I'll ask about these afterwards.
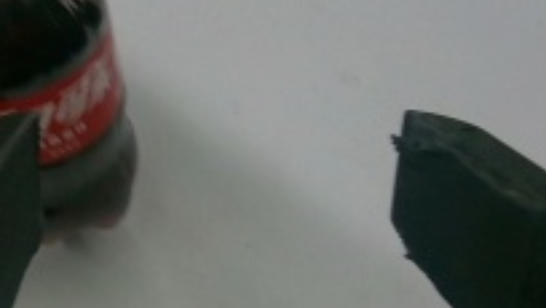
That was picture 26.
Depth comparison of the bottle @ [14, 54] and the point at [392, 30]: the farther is the point at [392, 30].
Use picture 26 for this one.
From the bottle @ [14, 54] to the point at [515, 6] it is thirty-one centimetres.
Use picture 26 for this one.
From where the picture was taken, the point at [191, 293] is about twenty-five centimetres away.
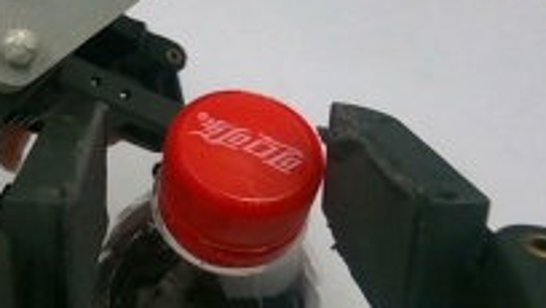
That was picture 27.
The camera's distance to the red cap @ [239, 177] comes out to eleven centimetres.
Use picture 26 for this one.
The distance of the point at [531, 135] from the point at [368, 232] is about ten centimetres.
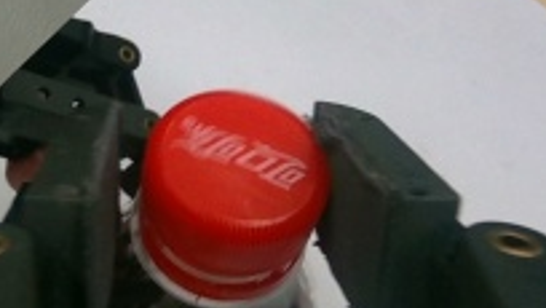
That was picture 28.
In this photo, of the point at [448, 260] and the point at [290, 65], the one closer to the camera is the point at [448, 260].
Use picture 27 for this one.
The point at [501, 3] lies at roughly forty-eight centimetres from the camera.
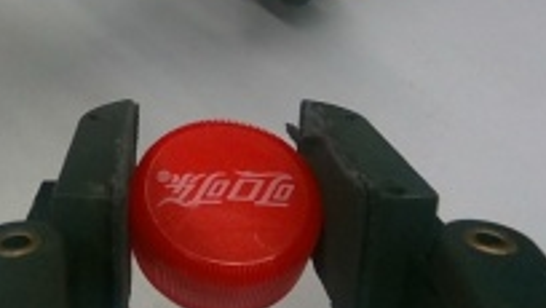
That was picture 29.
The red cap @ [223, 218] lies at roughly eight centimetres from the camera.
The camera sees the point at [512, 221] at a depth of twenty-four centimetres.
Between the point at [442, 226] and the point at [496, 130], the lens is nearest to the point at [442, 226].
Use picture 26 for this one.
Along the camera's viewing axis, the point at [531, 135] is thirty-one centimetres out.
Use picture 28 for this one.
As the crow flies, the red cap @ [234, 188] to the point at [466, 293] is four centimetres.
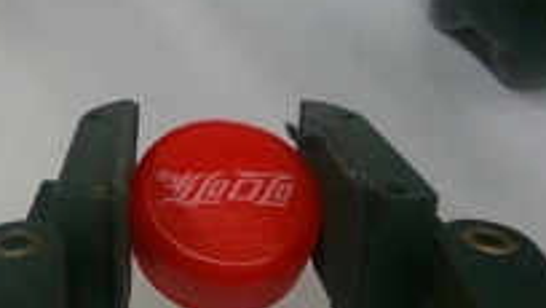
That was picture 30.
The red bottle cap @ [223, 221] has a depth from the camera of eight centimetres.
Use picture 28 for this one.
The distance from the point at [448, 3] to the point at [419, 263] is thirty-nine centimetres.
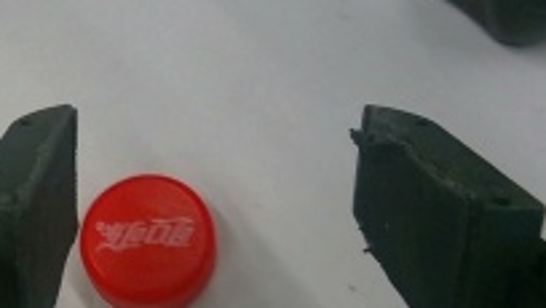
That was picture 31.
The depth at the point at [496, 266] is seven centimetres.
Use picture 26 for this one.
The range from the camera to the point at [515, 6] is thirty-seven centimetres.
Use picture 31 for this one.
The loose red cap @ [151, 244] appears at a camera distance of twelve centimetres.
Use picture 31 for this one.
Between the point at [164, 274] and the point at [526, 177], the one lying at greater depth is the point at [526, 177].
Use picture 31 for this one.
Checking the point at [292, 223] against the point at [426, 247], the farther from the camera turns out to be the point at [292, 223].
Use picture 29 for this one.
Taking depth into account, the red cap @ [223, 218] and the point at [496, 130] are twenty-one centimetres apart.
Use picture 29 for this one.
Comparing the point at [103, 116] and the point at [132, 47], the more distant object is the point at [132, 47].
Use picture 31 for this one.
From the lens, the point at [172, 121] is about fifteen centimetres away.
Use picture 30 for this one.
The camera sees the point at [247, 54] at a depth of eighteen centimetres.
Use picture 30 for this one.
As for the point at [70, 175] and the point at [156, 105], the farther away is the point at [156, 105].
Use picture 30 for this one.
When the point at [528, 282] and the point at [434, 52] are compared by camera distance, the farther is the point at [434, 52].
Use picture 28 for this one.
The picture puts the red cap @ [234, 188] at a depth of ten centimetres.
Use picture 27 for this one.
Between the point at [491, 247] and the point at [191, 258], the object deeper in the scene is the point at [191, 258].
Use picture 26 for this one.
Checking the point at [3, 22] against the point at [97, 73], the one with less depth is the point at [3, 22].
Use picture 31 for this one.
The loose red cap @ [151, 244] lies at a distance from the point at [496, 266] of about seven centimetres.
